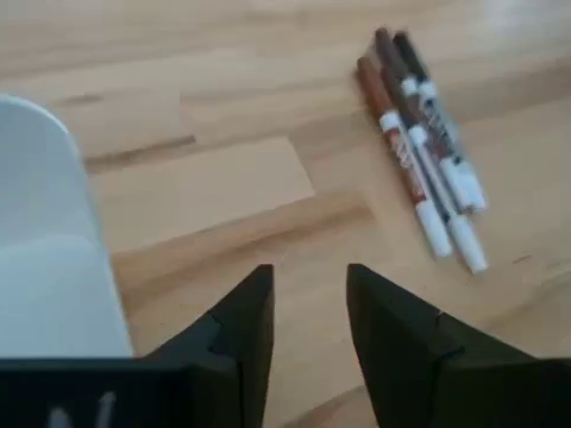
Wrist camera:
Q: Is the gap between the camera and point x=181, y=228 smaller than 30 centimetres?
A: yep
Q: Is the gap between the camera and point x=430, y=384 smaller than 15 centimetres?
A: yep
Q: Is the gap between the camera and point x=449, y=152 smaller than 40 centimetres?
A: yep
